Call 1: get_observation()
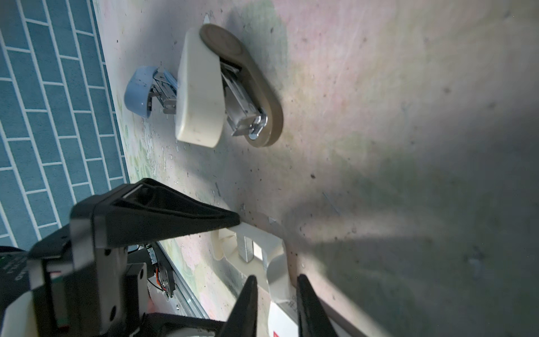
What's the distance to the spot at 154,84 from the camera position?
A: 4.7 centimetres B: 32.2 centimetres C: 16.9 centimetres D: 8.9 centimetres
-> C
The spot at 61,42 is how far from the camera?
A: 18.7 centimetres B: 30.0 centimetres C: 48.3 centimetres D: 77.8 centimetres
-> C
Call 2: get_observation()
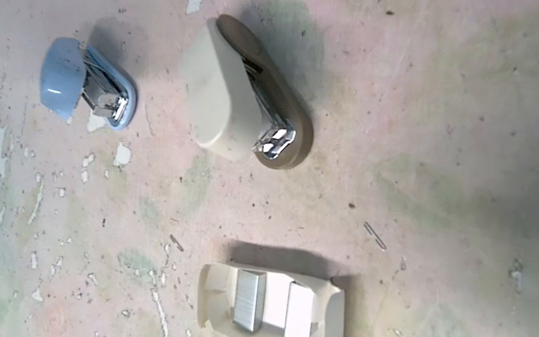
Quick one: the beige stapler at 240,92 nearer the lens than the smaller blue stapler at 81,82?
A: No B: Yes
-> B
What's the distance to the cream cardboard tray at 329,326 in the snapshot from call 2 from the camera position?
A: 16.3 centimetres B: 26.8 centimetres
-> A
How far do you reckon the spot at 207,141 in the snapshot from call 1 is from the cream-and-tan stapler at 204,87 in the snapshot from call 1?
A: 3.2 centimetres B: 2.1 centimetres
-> B
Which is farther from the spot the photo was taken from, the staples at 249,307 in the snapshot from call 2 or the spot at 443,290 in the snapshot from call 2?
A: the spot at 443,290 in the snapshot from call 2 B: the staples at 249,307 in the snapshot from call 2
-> B
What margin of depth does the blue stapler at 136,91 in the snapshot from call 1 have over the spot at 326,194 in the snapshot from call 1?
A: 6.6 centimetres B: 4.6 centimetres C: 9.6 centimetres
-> A
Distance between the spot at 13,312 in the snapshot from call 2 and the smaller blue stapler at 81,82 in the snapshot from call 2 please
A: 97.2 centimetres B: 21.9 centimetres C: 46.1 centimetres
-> B
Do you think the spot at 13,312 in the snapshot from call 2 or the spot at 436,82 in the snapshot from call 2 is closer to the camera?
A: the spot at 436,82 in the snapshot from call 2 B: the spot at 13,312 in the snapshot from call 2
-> A
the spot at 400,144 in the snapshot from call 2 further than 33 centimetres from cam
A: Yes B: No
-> B
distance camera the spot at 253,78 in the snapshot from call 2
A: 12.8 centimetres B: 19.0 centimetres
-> B
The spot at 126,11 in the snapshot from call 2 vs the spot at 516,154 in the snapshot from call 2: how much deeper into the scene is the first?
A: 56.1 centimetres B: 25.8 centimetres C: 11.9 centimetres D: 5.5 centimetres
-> C
